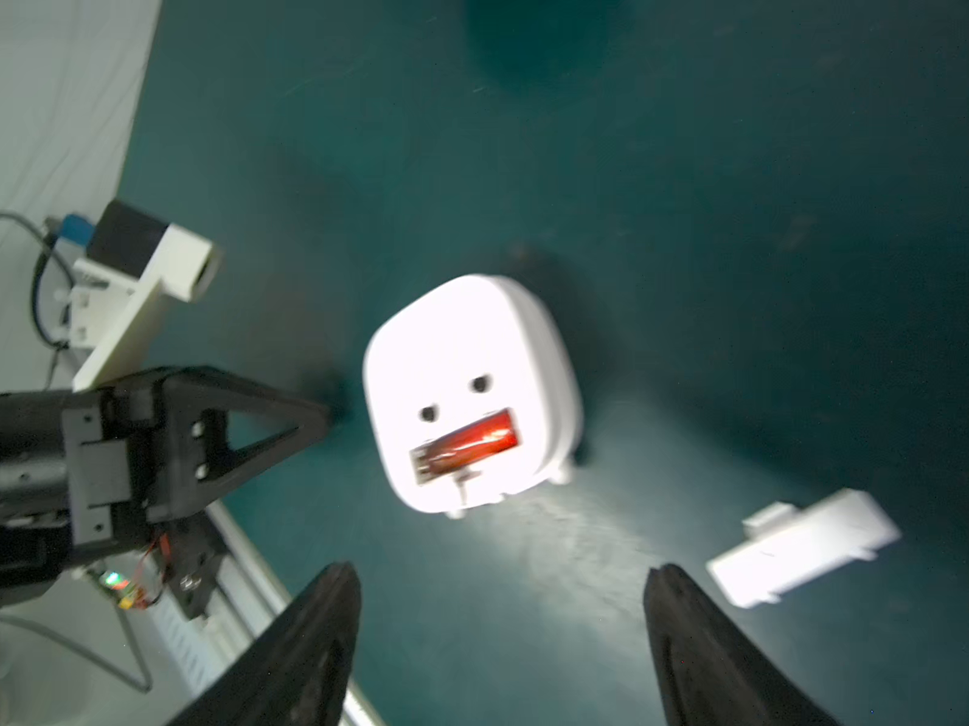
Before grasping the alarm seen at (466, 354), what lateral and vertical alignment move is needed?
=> Correction is 15mm to the left and 10mm up.
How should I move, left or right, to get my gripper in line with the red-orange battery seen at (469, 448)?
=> From what I can see, left.
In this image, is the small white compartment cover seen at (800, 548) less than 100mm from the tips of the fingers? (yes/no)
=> No
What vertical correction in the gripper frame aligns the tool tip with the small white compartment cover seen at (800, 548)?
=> Move 38mm down.
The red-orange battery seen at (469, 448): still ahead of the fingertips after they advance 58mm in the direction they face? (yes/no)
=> Yes
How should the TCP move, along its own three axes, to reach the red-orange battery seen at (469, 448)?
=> It's 13mm to the left, 23mm down and 79mm forward.
